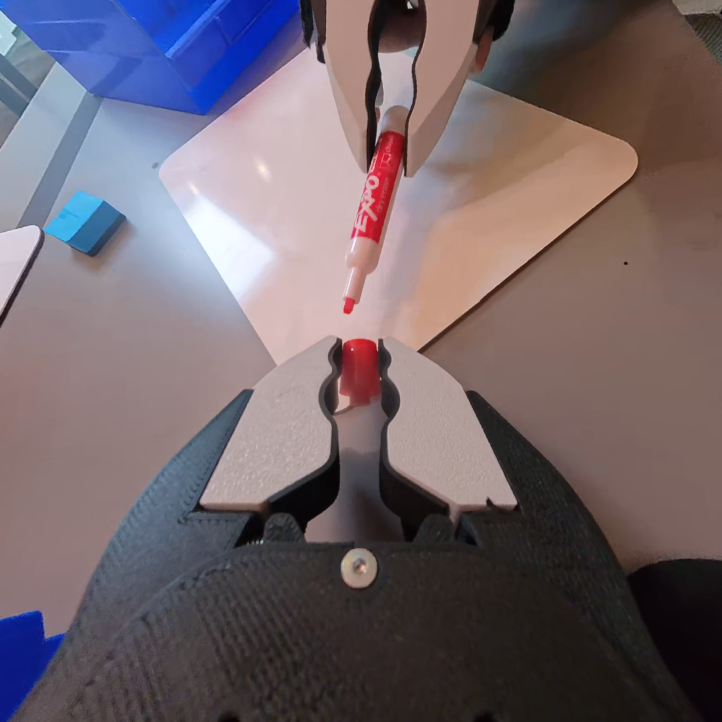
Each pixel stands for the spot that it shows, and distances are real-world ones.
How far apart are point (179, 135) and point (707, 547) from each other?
477 mm

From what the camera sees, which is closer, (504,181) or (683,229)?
(683,229)

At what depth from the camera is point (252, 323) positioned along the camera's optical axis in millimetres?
197

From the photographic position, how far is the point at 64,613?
0.161 m

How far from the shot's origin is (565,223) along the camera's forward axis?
0.532 ft

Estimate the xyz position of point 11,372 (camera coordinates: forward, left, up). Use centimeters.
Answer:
(24.8, 28.6, -0.9)

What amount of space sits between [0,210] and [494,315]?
22.31 inches

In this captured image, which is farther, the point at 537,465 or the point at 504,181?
the point at 504,181

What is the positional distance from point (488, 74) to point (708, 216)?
17.5cm

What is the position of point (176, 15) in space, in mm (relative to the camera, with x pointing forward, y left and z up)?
(436, 266, 497)

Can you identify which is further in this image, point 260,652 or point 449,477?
point 449,477

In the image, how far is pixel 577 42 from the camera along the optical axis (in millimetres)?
207

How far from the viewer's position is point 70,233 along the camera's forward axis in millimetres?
261

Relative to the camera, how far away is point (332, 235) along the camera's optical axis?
0.670ft

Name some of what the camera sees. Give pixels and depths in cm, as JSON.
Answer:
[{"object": "grey table", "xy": [117, 351], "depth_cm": 22.3}, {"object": "blue eraser", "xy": [84, 222], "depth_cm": 26.1}]

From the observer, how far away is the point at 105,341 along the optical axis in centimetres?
23.0

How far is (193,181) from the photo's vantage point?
0.274 meters

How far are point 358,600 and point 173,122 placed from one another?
0.455 meters
